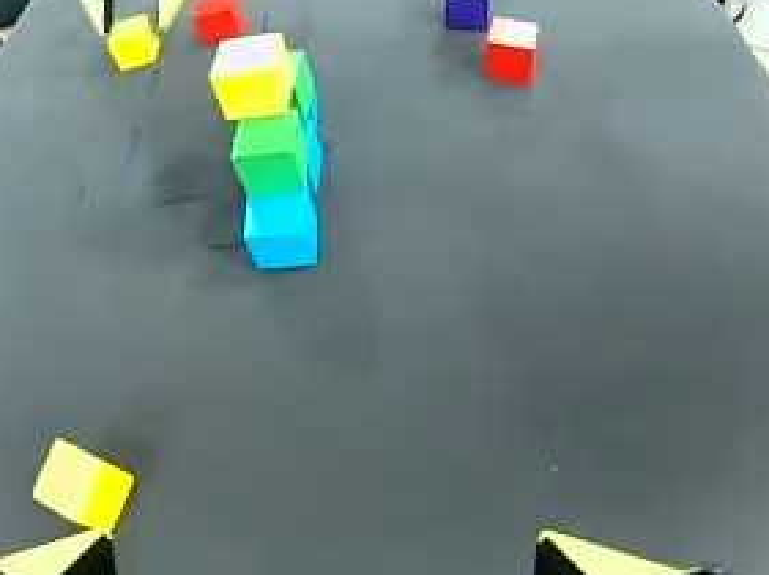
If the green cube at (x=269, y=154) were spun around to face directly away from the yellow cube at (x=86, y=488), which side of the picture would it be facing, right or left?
Right.

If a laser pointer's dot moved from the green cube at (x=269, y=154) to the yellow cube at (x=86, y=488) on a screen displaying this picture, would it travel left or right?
Left.

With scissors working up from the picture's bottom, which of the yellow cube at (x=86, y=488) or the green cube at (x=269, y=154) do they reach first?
The yellow cube.

